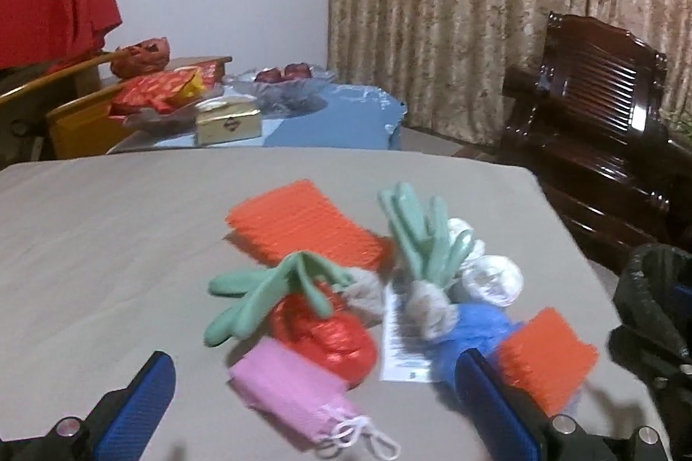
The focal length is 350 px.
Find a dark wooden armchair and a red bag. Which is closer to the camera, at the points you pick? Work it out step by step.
Dark wooden armchair: at (593, 116), depth ~ 120.0 cm
Red bag: at (326, 338), depth ~ 21.7 cm
Compare the depths: 21.7 < 120.0
Closer to the camera: red bag
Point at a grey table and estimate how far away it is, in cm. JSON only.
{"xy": [48, 264], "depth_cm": 33.7}
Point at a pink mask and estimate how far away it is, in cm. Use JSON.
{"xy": [298, 389], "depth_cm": 19.6}
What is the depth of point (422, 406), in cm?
21.4
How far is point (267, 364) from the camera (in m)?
0.21
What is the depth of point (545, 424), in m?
0.07
